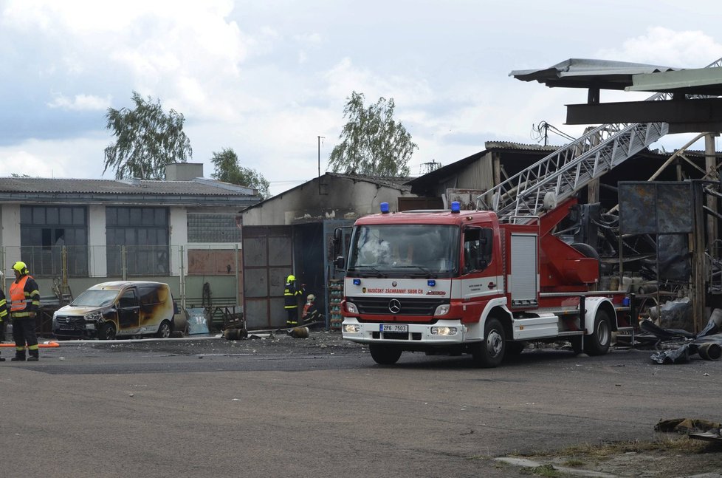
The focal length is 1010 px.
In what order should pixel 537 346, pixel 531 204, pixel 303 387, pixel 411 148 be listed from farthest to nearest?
1. pixel 411 148
2. pixel 531 204
3. pixel 537 346
4. pixel 303 387

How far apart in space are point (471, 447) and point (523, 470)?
1081 millimetres

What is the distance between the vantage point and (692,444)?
8.89 m

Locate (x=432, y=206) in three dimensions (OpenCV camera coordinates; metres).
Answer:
(2.23, -1.01, 31.34)

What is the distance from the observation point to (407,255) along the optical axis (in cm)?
1709

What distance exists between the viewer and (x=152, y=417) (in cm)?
1076

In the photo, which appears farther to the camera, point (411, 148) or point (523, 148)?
point (411, 148)

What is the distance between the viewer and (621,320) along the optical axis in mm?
21266

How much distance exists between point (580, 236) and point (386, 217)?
1135 centimetres

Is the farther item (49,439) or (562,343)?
(562,343)

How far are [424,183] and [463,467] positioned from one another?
24.7 metres

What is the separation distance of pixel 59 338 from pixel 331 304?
780 centimetres

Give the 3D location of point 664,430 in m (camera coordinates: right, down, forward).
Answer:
(2.97, 1.87, 9.89)

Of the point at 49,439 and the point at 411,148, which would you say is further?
the point at 411,148

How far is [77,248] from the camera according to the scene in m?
34.7

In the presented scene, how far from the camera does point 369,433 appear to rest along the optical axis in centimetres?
980

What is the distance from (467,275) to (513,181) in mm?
14143

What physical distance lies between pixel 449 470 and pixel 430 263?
912cm

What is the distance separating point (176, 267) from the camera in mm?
36656

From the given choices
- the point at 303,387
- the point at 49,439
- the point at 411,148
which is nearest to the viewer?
the point at 49,439

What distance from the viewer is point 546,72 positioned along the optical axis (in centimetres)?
797

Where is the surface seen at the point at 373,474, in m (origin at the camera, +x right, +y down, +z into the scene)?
(0.10, 1.80, 7.75)

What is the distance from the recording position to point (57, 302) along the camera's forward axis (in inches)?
1284
